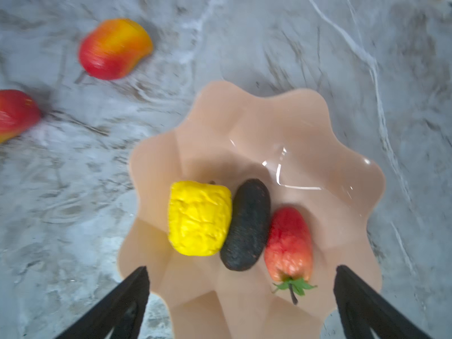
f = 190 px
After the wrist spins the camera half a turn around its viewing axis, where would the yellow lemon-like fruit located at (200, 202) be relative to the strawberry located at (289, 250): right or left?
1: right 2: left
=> 1
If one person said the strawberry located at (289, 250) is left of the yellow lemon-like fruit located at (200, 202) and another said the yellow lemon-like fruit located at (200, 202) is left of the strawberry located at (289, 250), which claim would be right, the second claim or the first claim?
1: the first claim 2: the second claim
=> 2
